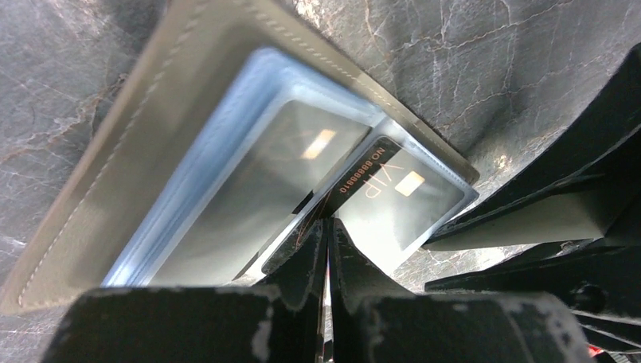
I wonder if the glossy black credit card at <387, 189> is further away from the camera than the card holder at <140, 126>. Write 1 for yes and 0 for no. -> 1
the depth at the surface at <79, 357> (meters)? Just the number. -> 0.030
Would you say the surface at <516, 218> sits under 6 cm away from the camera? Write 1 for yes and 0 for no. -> 0
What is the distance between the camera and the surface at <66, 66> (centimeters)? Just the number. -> 8.9
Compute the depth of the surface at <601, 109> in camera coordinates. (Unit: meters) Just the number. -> 0.101
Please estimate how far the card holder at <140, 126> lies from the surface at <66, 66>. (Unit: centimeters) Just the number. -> 2.3
